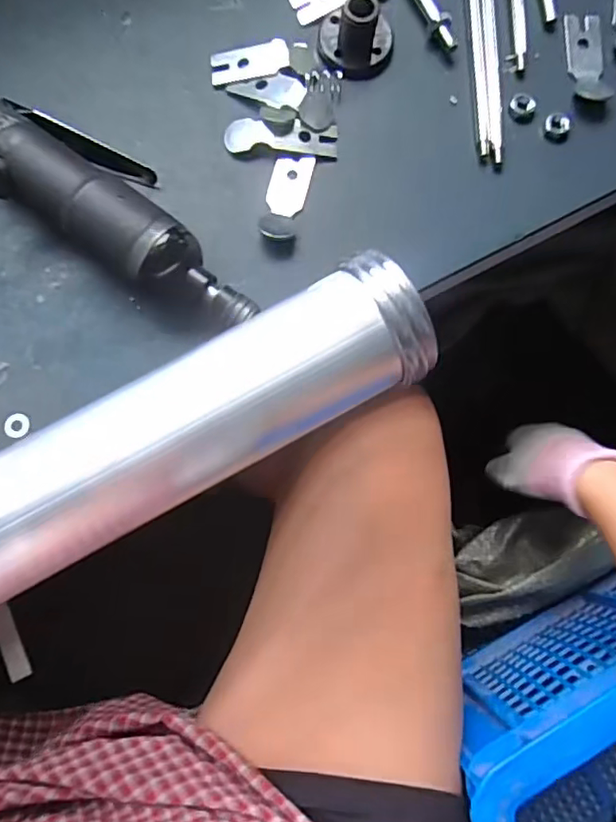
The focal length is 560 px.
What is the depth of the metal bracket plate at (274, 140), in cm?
31.3
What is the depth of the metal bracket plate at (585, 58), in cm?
32.4
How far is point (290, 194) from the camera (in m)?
0.300
